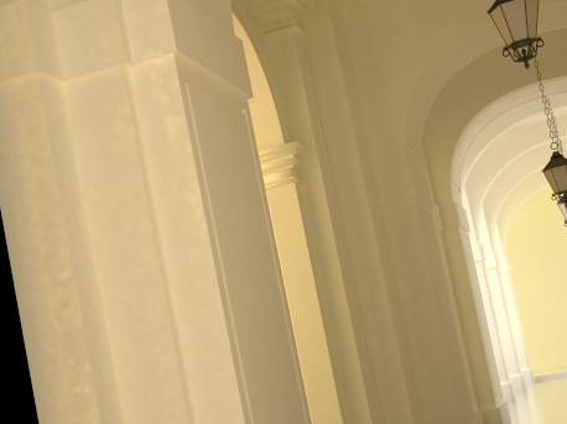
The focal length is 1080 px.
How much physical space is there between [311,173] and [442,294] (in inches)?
124

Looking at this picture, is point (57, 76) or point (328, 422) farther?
point (328, 422)

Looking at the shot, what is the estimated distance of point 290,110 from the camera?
525 inches

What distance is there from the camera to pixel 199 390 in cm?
624

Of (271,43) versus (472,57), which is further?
(472,57)

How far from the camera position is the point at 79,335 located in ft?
19.8

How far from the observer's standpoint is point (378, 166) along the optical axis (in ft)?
48.5

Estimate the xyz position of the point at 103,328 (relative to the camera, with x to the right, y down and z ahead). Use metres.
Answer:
(-1.06, 0.68, 6.28)

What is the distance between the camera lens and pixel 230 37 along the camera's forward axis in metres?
7.63

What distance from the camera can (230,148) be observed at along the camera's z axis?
23.4 feet

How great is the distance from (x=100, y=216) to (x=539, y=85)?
548 inches

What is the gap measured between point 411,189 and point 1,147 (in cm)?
894

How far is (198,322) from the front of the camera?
6.28 metres

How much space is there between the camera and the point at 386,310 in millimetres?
13556

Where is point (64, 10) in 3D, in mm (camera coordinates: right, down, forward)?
(-1312, -1204, 6551)

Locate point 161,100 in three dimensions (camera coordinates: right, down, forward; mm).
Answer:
(-725, -654, 6470)

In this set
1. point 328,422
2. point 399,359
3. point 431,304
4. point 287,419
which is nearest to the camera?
point 287,419

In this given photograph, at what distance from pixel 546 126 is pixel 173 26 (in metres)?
22.3

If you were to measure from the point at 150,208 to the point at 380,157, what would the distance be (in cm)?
871

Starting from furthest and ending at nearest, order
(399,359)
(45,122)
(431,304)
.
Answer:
1. (431,304)
2. (399,359)
3. (45,122)

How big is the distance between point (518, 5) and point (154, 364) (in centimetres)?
607

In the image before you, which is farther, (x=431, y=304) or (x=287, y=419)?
(x=431, y=304)

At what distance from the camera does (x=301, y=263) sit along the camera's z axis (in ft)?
41.8
